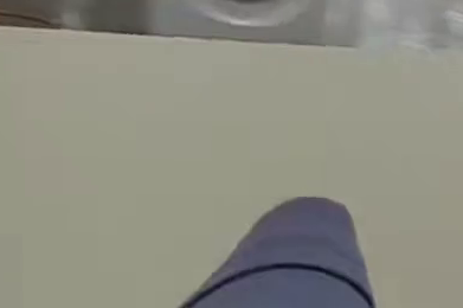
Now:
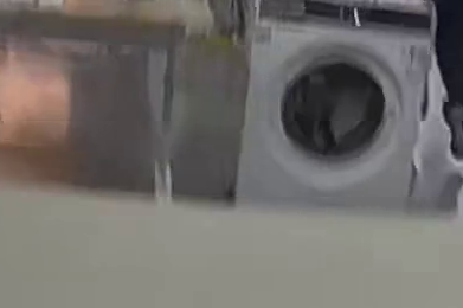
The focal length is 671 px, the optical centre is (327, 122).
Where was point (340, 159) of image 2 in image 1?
[257, 0]
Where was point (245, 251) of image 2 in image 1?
[150, 84]
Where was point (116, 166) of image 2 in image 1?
[23, 12]
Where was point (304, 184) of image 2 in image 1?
[219, 23]
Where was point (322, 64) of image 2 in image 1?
out of view
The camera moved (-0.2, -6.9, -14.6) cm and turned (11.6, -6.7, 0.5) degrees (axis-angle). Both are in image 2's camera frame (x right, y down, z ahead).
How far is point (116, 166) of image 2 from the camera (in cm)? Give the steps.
Same point in image 1: (23, 12)
Lens distortion: too large to triangulate
Estimated depth ~ 279.7 cm
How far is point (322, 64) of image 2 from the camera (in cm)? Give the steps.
Same point in image 1: out of view, so can't triangulate
Estimated depth ~ 218.3 cm
